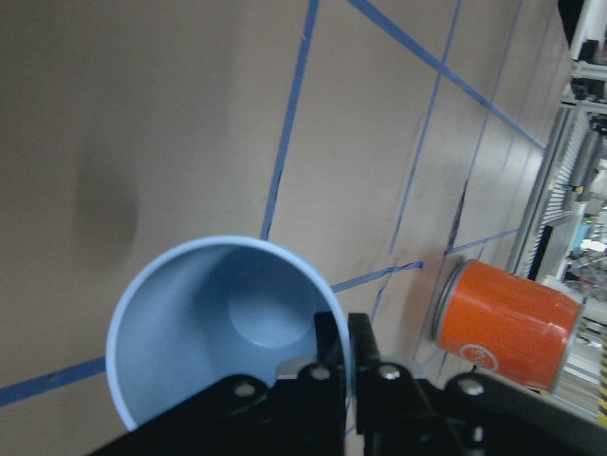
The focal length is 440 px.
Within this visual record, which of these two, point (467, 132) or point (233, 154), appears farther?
point (467, 132)

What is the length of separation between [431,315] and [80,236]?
2.242ft

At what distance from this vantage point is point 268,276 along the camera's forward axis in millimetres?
233

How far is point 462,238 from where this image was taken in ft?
2.579

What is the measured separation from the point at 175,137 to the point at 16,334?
0.116 m

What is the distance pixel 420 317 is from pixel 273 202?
19.45 inches

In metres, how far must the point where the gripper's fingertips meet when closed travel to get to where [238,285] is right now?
0.087

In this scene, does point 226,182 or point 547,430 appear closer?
point 547,430

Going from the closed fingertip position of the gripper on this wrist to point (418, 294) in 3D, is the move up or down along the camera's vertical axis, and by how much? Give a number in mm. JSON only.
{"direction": "down", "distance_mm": 66}

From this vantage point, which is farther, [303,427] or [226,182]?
[226,182]

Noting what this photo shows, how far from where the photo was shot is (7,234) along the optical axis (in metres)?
0.177

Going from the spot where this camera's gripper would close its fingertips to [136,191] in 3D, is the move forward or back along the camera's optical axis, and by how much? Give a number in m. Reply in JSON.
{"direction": "forward", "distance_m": 0.059}

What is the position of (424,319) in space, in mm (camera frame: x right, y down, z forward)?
(193, 159, 756)

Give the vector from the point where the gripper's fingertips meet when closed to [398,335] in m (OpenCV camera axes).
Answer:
(0.119, 0.124, 0.503)

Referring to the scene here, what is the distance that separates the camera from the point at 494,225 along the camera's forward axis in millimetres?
988

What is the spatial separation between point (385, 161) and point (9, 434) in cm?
35.2

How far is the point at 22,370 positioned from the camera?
0.201 meters

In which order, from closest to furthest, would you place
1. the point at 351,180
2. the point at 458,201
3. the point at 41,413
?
the point at 41,413 → the point at 351,180 → the point at 458,201

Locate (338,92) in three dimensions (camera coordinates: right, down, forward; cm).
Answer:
(2.0, -9.9, 32.9)

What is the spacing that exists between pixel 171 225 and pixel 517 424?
0.650 feet

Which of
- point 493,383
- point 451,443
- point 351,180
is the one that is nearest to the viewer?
point 451,443

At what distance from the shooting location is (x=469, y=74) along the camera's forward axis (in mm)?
544

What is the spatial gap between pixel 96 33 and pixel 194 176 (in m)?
0.086

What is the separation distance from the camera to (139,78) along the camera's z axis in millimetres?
200

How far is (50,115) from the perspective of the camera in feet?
0.574

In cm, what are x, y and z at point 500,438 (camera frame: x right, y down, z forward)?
(4.0, 4.5, 9.4)

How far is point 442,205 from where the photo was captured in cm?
62.9
